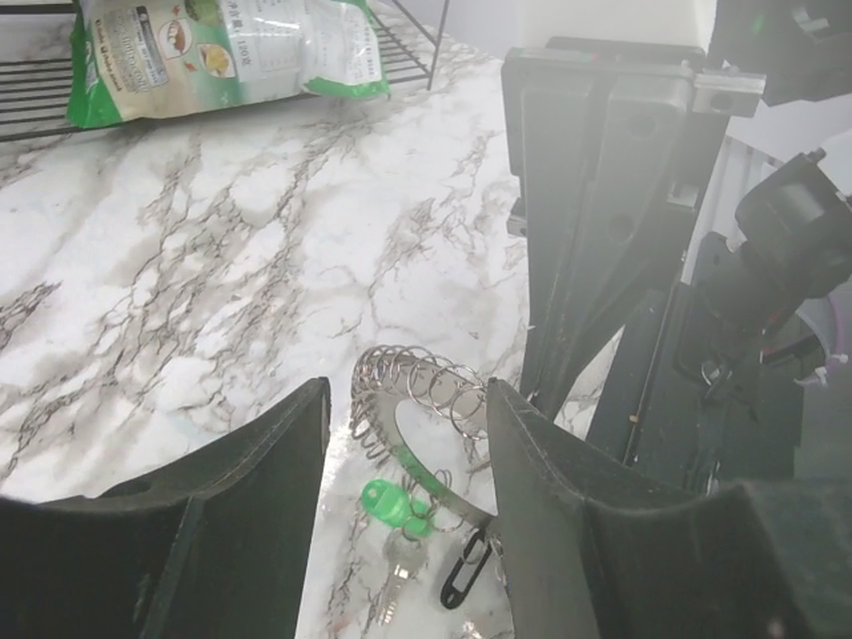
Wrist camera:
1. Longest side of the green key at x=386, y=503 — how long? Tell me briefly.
Roughly 5.0 cm.
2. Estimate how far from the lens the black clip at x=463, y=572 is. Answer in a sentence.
The black clip at x=463, y=572 sits about 31.0 cm away.
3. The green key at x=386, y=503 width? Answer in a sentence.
That'd be about 2.3 cm.
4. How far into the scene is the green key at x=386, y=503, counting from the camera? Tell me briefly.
Roughly 31.9 cm.
